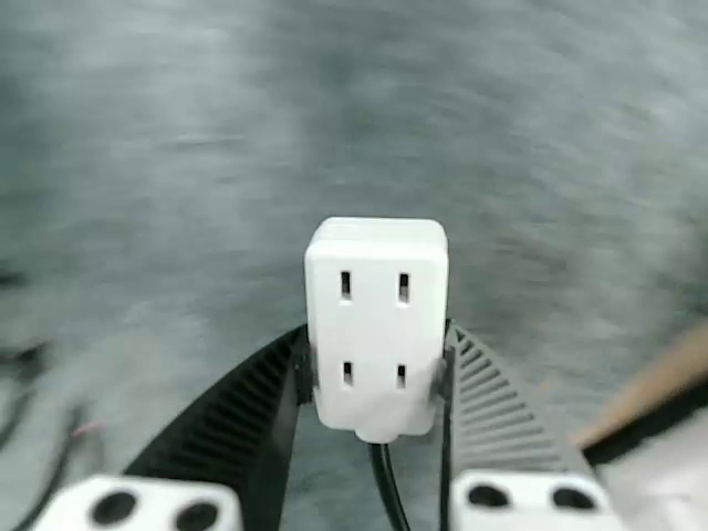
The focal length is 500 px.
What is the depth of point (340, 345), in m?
0.115
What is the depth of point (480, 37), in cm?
11.6
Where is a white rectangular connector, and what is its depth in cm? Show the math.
Pixel: (374, 271)
Endpoints: (309, 330), (444, 330)
Span in the image = 444 - 309 = 135 px
Physical span ≈ 3.1 cm
Distance from the camera = focal length * physical span / span in the image = 500 * 3.1 / 135 = 11.5 cm
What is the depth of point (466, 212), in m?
0.132
